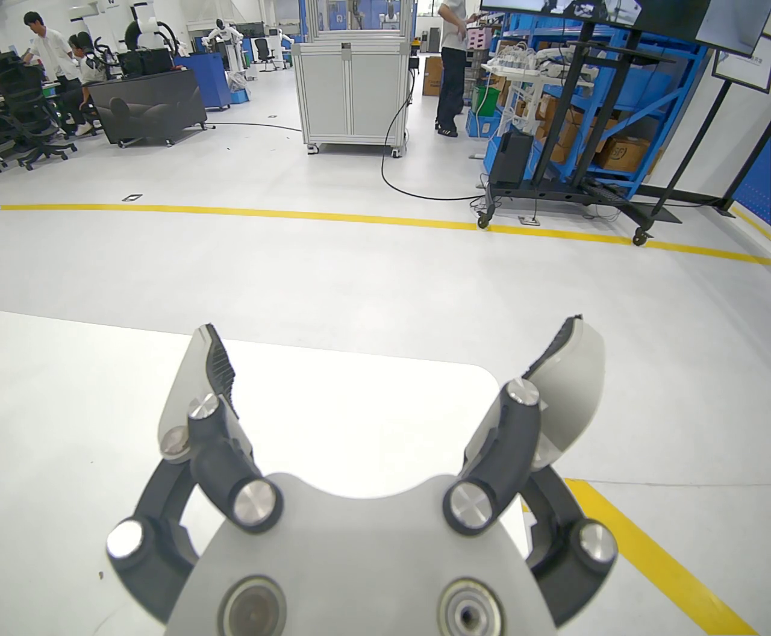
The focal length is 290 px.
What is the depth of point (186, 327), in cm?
117.6
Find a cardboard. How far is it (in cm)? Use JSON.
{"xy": [622, 153], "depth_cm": 199.1}
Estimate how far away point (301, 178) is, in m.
2.281
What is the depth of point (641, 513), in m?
0.723
